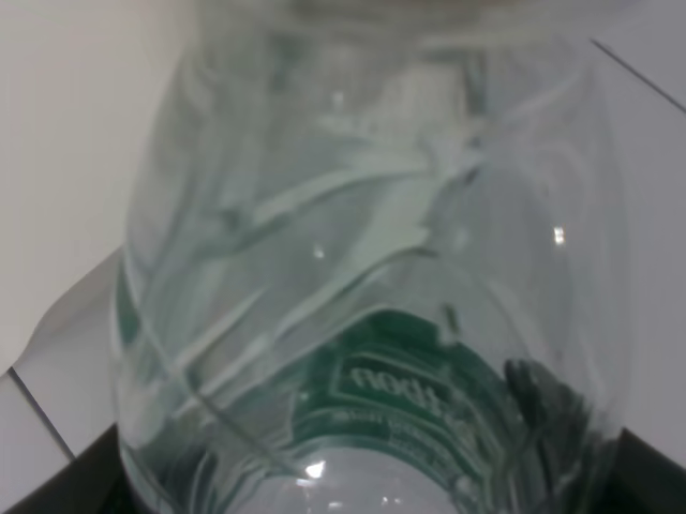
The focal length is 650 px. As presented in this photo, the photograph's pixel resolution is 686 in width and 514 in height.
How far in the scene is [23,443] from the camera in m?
0.379

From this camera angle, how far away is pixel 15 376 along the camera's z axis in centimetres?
33.0

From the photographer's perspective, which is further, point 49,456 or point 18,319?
point 49,456

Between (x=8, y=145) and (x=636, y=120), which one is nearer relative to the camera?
(x=8, y=145)

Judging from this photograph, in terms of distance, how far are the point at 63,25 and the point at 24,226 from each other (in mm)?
88

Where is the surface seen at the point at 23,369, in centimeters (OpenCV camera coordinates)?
(-16.1, 5.6, 33.0)

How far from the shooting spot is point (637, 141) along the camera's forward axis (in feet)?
1.245

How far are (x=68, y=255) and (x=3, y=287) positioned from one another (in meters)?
0.032

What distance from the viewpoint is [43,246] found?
28.3cm

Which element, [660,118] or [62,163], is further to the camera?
[660,118]

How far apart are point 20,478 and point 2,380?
11.3cm

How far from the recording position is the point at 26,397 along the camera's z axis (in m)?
0.352

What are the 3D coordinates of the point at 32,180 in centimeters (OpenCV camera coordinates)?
(-12.1, -3.0, 25.6)

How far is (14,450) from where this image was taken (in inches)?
14.82

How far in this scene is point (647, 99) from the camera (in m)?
0.380

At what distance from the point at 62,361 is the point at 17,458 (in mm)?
81

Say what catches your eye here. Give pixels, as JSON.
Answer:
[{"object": "bottle", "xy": [364, 269]}]

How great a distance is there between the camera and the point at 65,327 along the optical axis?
0.334 metres
